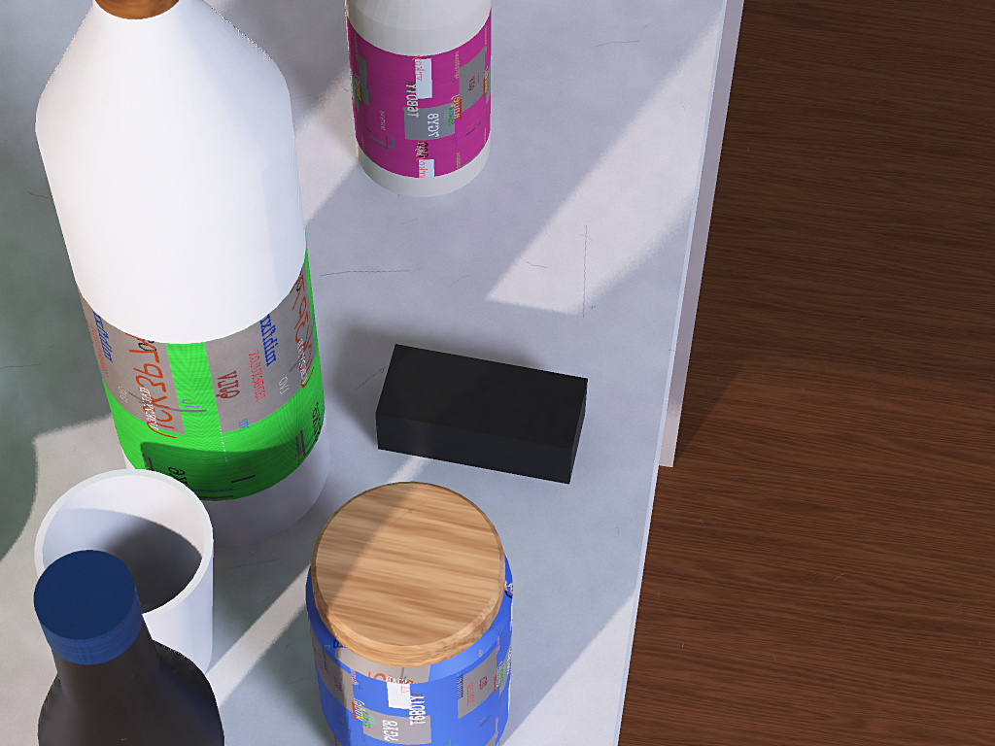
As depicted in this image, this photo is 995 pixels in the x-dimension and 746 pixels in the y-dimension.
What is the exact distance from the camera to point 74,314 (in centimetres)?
95.8

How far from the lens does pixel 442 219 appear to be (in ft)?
3.248

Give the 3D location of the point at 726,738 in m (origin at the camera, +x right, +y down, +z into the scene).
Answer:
(0.177, 0.283, 1.616)

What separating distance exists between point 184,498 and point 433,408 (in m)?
0.136

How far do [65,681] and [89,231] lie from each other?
0.531ft

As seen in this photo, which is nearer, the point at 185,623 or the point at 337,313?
the point at 185,623

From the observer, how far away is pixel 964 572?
1.697 metres

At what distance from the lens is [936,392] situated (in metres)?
1.793

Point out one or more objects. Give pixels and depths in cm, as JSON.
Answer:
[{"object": "block", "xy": [481, 413], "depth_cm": 89.5}]

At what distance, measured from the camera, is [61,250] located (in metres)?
0.978

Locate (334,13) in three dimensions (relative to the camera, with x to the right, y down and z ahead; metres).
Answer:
(-0.083, -0.183, 1.062)

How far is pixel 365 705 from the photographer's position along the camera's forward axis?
30.26 inches

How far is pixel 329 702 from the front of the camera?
0.797 m

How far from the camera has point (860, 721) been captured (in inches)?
63.96

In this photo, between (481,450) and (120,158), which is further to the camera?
(481,450)

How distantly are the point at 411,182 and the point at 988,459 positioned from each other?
2.978 ft

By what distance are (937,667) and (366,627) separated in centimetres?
100.7

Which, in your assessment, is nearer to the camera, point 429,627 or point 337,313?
point 429,627
